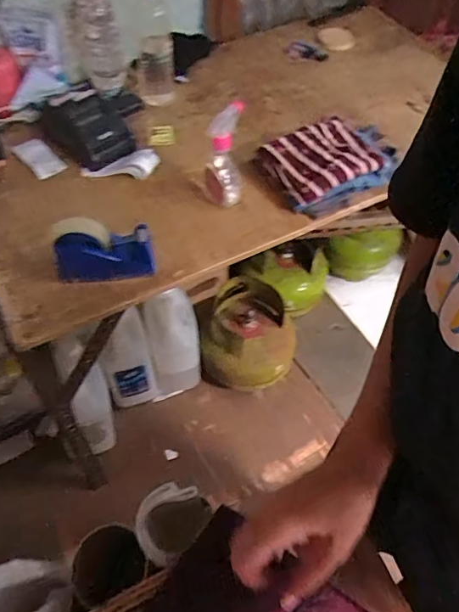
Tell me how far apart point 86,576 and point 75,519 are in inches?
28.73

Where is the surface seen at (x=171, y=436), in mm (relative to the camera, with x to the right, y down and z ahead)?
(-152, 344, 1306)

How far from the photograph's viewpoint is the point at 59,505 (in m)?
1.223

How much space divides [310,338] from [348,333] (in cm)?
12.9

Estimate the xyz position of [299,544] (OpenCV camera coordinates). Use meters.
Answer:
(0.050, 0.172, 0.357)

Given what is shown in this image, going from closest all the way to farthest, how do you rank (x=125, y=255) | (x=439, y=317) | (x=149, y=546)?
(x=439, y=317) → (x=149, y=546) → (x=125, y=255)

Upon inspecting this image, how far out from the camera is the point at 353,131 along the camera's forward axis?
1041 mm

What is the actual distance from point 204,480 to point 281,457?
0.207 metres

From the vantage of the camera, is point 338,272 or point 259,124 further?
point 338,272

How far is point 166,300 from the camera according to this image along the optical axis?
1.129 metres

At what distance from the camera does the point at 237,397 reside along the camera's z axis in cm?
135.4

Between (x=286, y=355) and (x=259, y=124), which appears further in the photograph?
(x=286, y=355)

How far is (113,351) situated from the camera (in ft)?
3.733

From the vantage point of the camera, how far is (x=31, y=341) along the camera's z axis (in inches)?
31.41

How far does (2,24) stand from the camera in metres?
1.140

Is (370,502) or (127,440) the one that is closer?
(370,502)

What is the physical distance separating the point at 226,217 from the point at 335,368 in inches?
26.10

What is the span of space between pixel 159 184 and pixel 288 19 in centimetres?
72.3

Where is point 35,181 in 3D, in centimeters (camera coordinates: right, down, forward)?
(-39.5, -25.4, 100.0)

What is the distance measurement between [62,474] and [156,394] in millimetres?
314

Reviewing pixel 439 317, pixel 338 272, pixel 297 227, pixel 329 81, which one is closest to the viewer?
pixel 439 317

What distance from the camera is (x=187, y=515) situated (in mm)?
554

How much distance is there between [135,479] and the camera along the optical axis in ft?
4.085
